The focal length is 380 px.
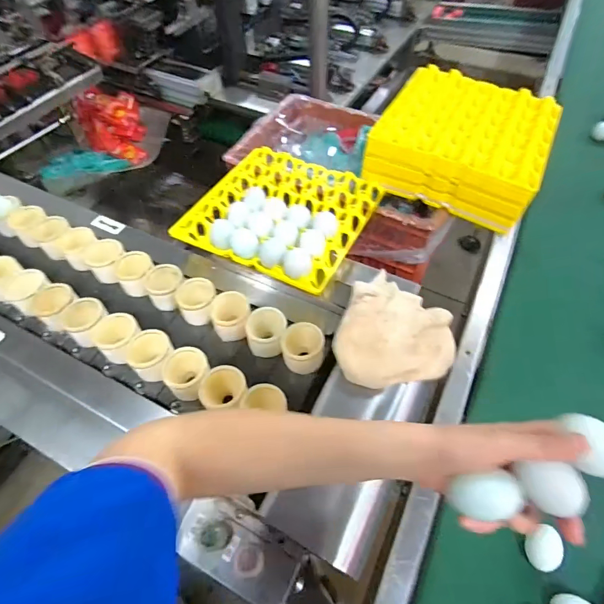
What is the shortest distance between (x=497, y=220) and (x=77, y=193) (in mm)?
1513

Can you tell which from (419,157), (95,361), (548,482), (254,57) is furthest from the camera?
(254,57)

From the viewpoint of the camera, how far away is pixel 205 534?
450mm

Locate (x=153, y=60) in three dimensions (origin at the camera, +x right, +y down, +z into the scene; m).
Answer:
(-0.591, -0.959, 1.526)

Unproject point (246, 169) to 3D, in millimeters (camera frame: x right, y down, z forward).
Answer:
(-112, -267, 774)

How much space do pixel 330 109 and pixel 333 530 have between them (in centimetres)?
88.1

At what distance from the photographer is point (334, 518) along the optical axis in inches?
17.59

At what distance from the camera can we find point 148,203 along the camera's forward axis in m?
2.185

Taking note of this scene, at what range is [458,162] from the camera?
0.649 metres

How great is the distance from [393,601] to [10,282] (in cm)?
75.1

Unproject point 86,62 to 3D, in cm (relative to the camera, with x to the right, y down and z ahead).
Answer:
(-73.2, -81.2, 130.1)

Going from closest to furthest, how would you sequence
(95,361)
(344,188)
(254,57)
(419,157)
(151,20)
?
1. (95,361)
2. (419,157)
3. (344,188)
4. (151,20)
5. (254,57)

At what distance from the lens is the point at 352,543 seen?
0.404 m

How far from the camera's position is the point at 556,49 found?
1.439 meters

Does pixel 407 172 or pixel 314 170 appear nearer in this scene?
pixel 407 172

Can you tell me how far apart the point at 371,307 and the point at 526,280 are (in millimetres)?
738

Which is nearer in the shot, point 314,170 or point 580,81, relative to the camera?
point 314,170

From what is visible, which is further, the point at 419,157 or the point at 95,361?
the point at 419,157

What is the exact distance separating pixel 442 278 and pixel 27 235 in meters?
1.885

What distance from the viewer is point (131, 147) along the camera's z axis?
1.553m

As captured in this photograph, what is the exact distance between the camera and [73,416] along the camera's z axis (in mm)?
796

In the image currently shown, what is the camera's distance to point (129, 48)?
57.59 inches

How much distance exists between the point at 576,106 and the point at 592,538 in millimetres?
1229
